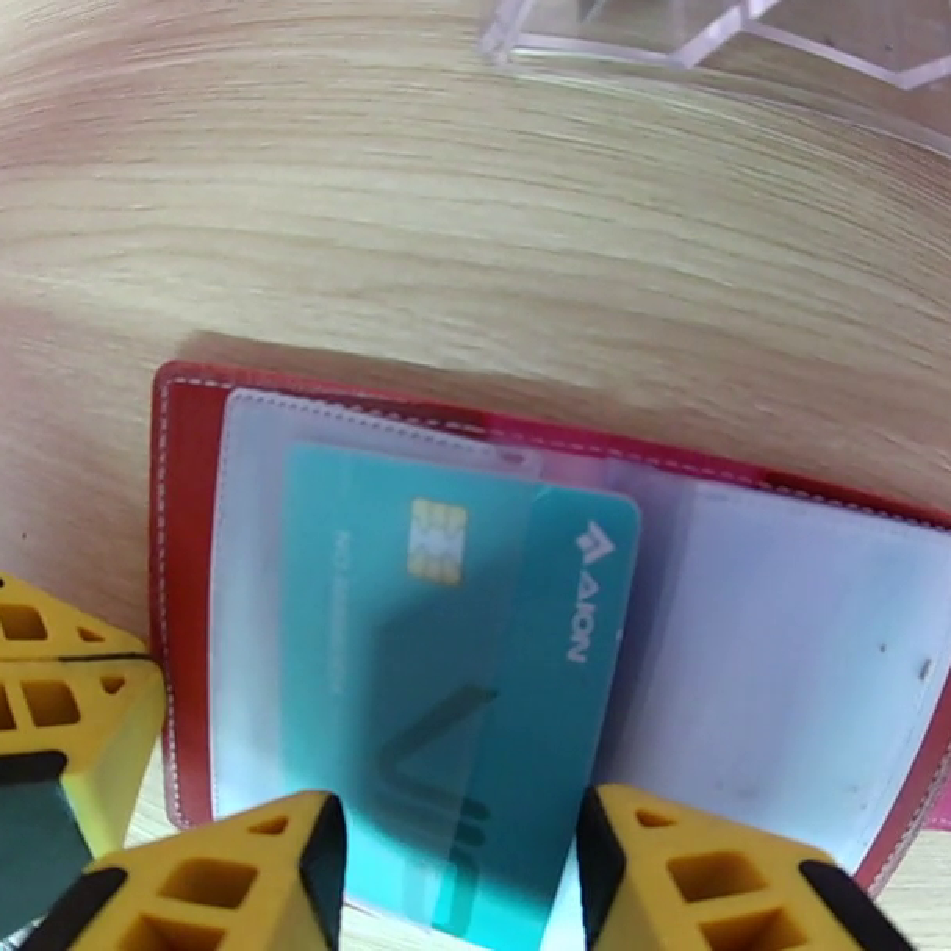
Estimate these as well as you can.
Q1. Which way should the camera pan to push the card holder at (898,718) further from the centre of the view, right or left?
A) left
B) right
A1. A) left

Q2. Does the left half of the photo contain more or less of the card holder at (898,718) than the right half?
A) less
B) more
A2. A) less

